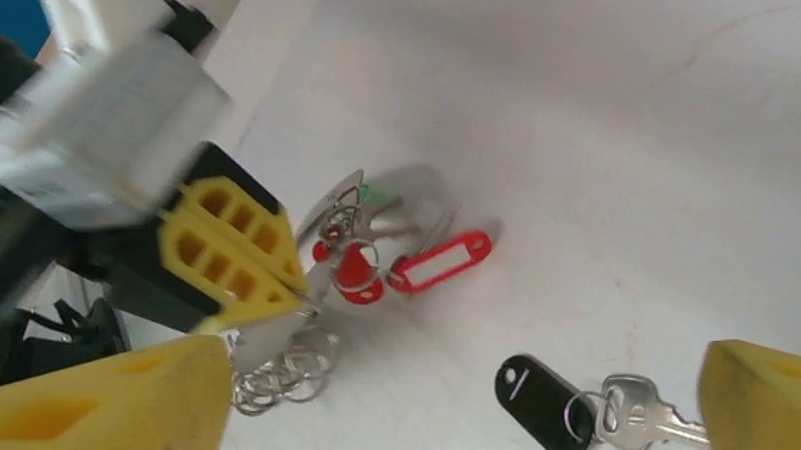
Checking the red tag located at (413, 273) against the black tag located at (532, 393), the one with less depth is the black tag.
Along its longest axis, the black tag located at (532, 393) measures 4.7 cm.
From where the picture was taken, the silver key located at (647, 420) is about 19.1 cm away.
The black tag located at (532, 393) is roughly 2.4 cm across.
